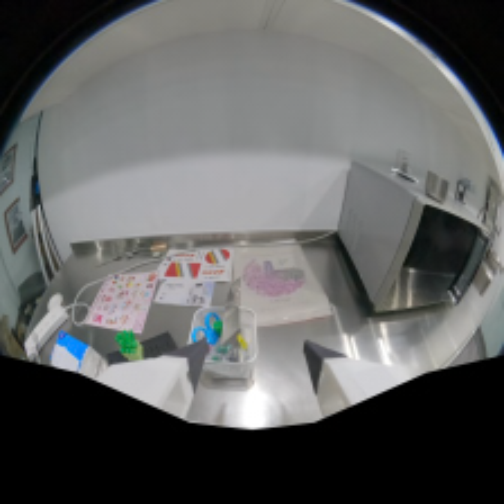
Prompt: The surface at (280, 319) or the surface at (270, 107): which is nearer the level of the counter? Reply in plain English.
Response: The one that's lower is the surface at (280, 319).

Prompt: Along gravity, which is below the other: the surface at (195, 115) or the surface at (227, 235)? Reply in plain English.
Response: Of the surface at (195, 115) and the surface at (227, 235), the surface at (227, 235) is lower.

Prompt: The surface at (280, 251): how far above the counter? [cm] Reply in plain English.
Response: Relative to the counter, the height of the surface at (280, 251) is 0.0cm.

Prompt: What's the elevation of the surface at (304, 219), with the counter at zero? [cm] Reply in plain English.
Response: Relative to the counter, the height of the surface at (304, 219) is 7.8cm.

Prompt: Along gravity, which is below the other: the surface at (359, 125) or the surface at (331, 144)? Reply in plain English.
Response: Of the surface at (359, 125) and the surface at (331, 144), the surface at (331, 144) is lower.

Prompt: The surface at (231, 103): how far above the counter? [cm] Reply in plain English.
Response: The surface at (231, 103) is 44.9cm above the counter.

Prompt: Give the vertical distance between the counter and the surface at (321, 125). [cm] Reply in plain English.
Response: Relative to the counter, the height of the surface at (321, 125) is 39.5cm.

